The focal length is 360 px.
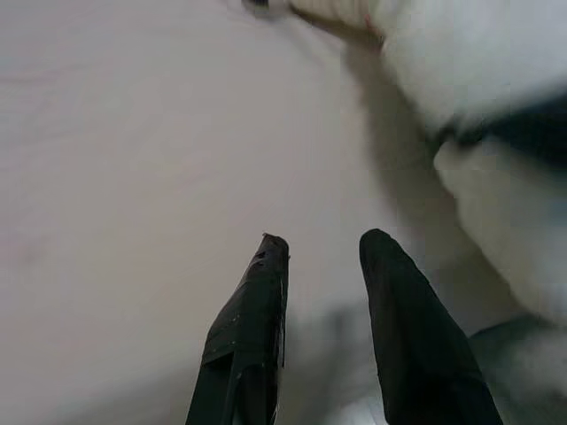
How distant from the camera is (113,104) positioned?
1.192 ft

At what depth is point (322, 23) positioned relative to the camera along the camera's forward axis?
1.207ft

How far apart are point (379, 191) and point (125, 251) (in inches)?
7.47

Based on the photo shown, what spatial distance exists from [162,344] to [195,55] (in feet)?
0.964

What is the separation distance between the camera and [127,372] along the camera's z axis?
22.9 centimetres

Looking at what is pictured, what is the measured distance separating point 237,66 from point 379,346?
33.6 centimetres

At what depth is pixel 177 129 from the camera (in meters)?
0.325

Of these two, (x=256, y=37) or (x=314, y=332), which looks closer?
(x=314, y=332)

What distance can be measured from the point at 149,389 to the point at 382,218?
18.4 cm

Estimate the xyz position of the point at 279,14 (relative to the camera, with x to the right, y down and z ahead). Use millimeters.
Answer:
(-6, -215, 389)

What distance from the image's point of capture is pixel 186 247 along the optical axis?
10.24 inches

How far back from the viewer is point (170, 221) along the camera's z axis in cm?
27.4

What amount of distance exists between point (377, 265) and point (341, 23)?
345 mm

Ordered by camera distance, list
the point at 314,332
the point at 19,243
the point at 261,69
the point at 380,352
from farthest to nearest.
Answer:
the point at 261,69 > the point at 19,243 > the point at 314,332 > the point at 380,352

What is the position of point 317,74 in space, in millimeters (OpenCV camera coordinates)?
(29, -126, 328)

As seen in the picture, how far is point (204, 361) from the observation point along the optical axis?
0.065 metres

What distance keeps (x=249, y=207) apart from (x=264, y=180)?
26 millimetres

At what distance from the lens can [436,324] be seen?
67 millimetres

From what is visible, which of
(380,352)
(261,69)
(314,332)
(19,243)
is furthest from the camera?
(261,69)

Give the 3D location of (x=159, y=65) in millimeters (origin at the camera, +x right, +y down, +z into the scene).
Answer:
(-135, -157, 385)

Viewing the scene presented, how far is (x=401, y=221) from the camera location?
0.789 ft

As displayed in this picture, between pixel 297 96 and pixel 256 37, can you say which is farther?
pixel 256 37

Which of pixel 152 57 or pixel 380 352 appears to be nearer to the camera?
pixel 380 352
